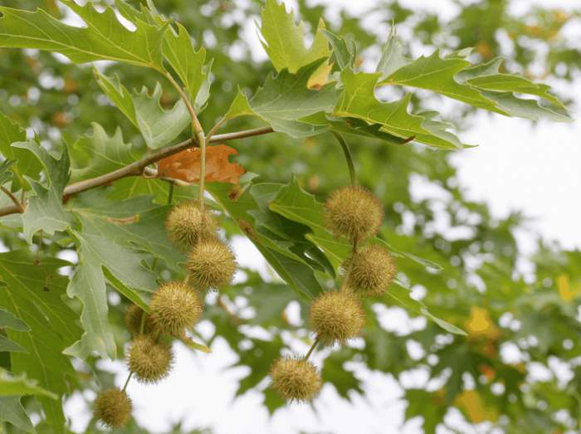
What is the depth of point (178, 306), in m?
0.761
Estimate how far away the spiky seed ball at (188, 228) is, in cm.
78.6
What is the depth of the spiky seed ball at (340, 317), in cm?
77.8
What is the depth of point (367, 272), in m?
0.798
